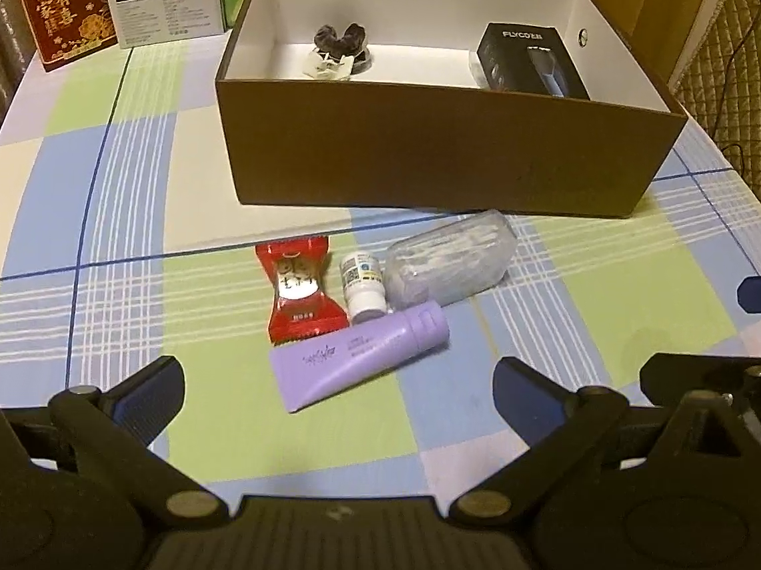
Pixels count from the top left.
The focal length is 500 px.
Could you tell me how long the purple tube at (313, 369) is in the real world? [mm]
From one end to the other, the purple tube at (313, 369) is roughly 112 millimetres.
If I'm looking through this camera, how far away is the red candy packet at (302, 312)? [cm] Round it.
The red candy packet at (302, 312) lies at roughly 32 centimetres from the camera.
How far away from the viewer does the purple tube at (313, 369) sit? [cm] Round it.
In this image, the depth of the purple tube at (313, 369) is roughly 30 centimetres.
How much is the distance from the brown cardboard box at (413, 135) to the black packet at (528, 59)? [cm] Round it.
The distance from the brown cardboard box at (413, 135) to the black packet at (528, 59) is 18 centimetres.
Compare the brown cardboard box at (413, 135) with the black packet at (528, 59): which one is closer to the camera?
Weighing the brown cardboard box at (413, 135) against the black packet at (528, 59) for camera distance, the nearer is the brown cardboard box.
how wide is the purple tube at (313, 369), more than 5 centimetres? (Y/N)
N
